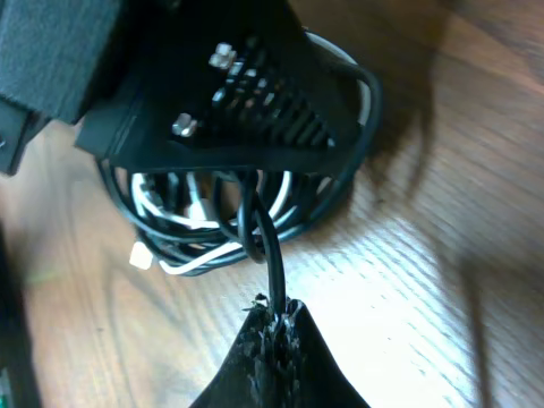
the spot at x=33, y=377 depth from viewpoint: 33.8 centimetres
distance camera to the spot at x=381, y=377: 13.2 centimetres
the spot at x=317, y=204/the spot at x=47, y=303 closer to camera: the spot at x=317, y=204
